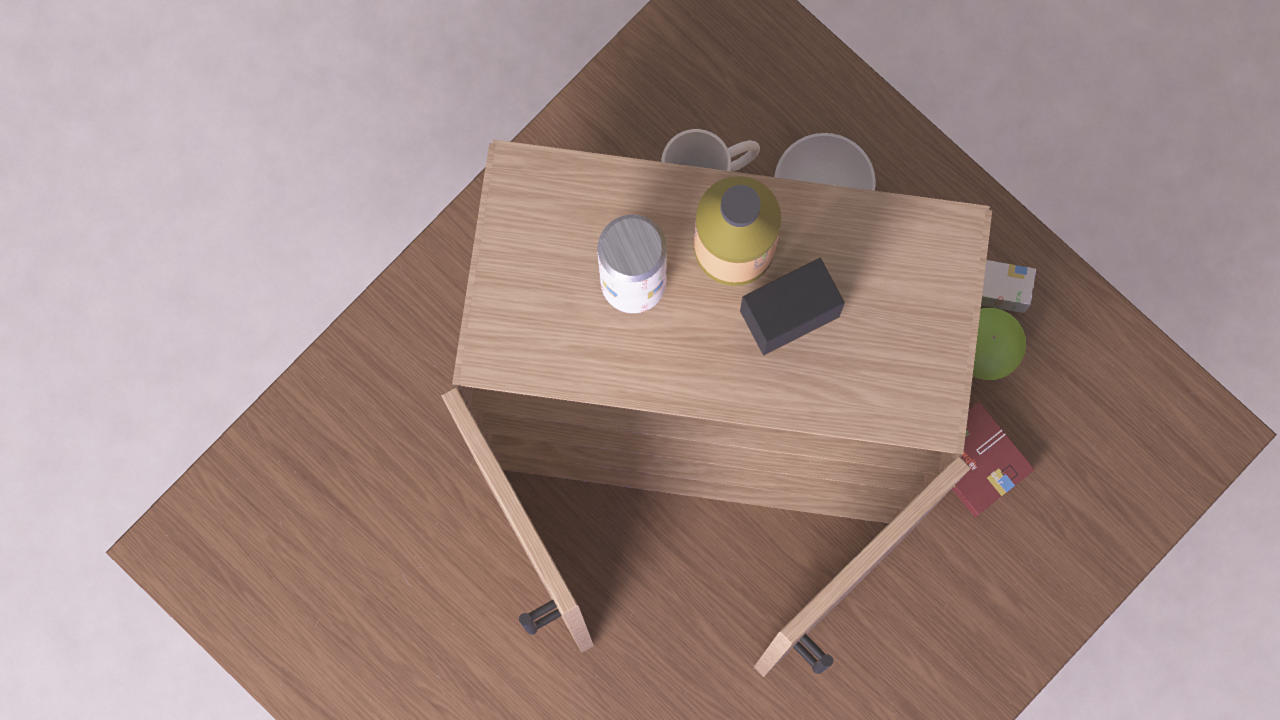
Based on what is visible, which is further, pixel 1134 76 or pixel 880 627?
pixel 1134 76

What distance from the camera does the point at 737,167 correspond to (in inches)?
104.28

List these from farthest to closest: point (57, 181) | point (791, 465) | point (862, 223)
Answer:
point (57, 181)
point (791, 465)
point (862, 223)

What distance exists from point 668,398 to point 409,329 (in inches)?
24.51

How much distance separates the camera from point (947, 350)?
2.096 metres

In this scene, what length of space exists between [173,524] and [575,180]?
723 mm

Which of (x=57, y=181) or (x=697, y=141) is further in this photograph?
(x=57, y=181)

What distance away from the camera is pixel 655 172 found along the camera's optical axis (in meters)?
2.122

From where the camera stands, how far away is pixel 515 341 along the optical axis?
2.099 meters

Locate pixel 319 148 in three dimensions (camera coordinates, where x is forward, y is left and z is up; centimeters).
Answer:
(364.6, 45.0, 29.7)

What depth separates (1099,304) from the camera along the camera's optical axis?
2.654m

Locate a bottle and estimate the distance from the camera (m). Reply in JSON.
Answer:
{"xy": [736, 230], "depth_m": 1.981}

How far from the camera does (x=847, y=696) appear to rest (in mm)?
2588

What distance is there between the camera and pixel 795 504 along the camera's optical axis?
261.5cm

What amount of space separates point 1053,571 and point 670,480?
0.396 m

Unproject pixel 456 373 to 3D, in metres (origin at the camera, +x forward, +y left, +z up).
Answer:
(2.094, 0.148, -0.011)

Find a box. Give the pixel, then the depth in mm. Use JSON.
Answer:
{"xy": [988, 462], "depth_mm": 2599}

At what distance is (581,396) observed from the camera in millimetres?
2091

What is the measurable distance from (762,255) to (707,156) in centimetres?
65.0
